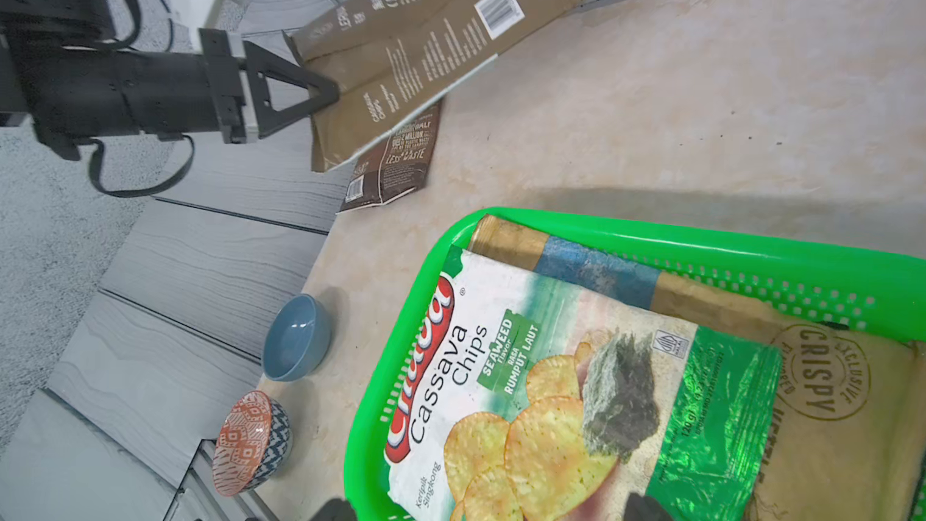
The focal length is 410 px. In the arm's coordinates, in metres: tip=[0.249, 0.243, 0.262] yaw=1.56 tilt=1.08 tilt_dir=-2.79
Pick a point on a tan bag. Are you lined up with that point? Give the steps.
Tan bag: pixel (826, 452)
Going straight down, the gripper lands at: (694, 515)
Offset right in the picture ≈ 0.077 m
Offset up in the picture ≈ 0.024 m
Picture right, in the arm's axes = (cos(yaw), sin(yaw)) = (cos(1.56), sin(1.56)) = (0.011, 1.000)
Picture up, in the arm's axes = (-sin(yaw), cos(yaw)) = (-1.000, 0.011)
Move = offset right × picture right + offset up × picture up = 0.077 × (0.011, 1.000) + 0.024 × (-1.000, 0.011) = (-0.023, 0.077) m
Target = tip + move = (0.249, 0.243) + (-0.023, 0.077) = (0.226, 0.320) m
Distance to move = √((-0.023)² + 0.077²) = 0.080 m
Lined up (within 0.02 m)? 0.080 ≥ 0.02, so no
